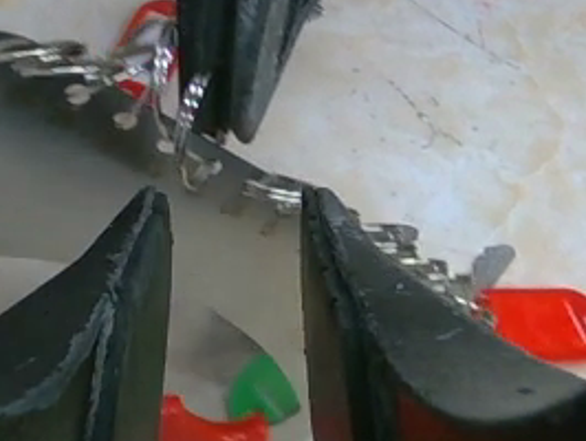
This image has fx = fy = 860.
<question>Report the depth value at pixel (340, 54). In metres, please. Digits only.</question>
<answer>0.294</answer>
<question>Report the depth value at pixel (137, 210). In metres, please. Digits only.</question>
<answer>0.133</answer>
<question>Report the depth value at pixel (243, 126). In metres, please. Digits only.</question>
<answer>0.151</answer>
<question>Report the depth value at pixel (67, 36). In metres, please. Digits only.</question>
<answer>0.284</answer>
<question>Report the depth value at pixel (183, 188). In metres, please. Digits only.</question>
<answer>0.158</answer>
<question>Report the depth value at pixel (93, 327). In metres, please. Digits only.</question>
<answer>0.089</answer>
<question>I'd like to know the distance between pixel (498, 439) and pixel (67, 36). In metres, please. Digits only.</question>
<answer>0.263</answer>
